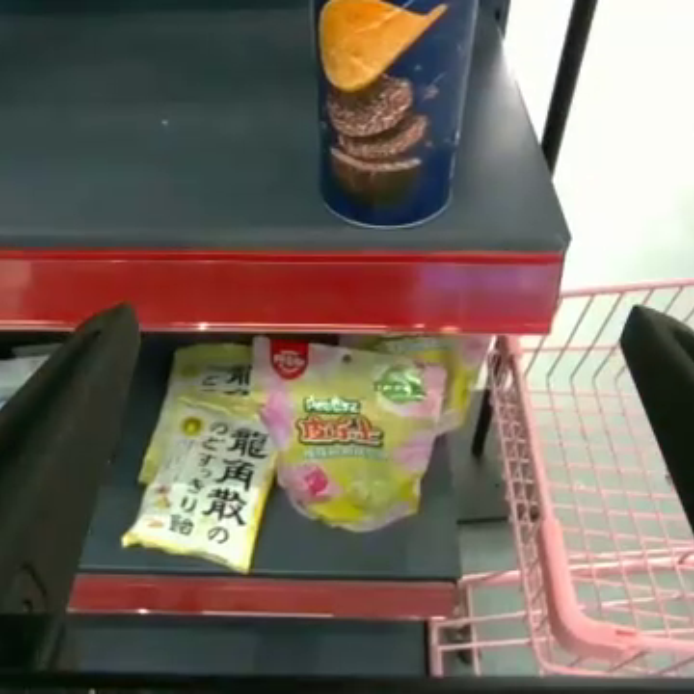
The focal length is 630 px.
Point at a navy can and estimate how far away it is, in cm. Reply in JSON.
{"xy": [394, 41], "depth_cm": 23.2}
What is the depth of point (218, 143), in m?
0.356
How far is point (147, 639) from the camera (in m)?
0.951
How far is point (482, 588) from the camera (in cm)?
105.4
